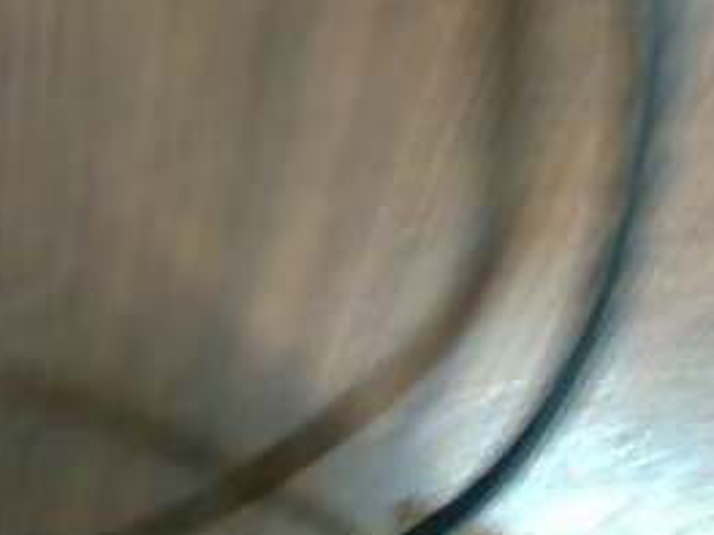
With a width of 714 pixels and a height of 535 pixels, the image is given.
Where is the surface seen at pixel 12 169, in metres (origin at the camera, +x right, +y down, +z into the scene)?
(-0.035, -0.010, 0.091)

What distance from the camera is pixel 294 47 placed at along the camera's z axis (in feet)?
0.274

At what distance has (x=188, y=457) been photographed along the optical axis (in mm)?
117

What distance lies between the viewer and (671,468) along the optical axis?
0.119 meters

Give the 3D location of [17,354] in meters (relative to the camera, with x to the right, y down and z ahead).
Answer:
(-0.041, 0.011, 0.106)

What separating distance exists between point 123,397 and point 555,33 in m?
0.067

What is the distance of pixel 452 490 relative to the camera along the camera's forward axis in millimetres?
121

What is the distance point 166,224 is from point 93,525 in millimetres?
55

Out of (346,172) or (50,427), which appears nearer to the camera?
(346,172)

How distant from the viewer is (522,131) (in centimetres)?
8.9

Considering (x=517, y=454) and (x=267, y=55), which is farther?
(x=517, y=454)

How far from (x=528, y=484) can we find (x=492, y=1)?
6.9 cm

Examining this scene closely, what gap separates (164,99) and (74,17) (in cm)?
1.0

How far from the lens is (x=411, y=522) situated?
0.414 ft

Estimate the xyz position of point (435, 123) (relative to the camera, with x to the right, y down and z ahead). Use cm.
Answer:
(0.8, -1.4, 8.8)

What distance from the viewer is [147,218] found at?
0.310 feet

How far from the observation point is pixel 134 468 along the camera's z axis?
11.8 cm

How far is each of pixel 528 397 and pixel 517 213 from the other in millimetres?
28

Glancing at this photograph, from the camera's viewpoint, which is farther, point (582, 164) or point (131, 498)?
point (131, 498)

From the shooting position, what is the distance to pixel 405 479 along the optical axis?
0.120m
